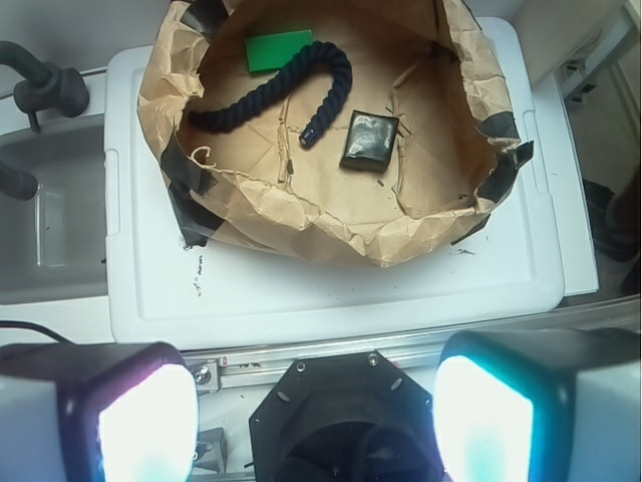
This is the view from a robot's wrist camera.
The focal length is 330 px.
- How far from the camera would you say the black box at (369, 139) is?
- About 28.6 cm.
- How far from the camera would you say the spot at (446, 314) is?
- About 28.7 cm.
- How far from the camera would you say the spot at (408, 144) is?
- About 30.4 cm.
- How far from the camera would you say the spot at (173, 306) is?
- About 29.7 cm.
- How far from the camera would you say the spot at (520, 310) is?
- About 28.5 cm.
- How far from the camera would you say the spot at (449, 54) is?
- About 28.7 cm.
